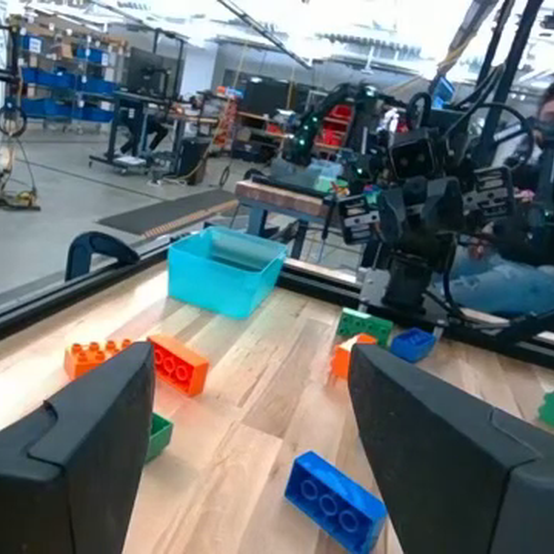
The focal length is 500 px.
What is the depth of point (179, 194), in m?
5.450
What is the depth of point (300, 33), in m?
4.647
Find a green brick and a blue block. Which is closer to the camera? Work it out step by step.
Green brick: pixel (357, 322), depth ≈ 65.0 cm
Blue block: pixel (327, 494), depth ≈ 32.4 cm
Compare the depths: 32.4 < 65.0
Closer: blue block
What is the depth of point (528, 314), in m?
0.691
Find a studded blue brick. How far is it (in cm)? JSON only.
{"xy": [413, 345], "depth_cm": 61.0}
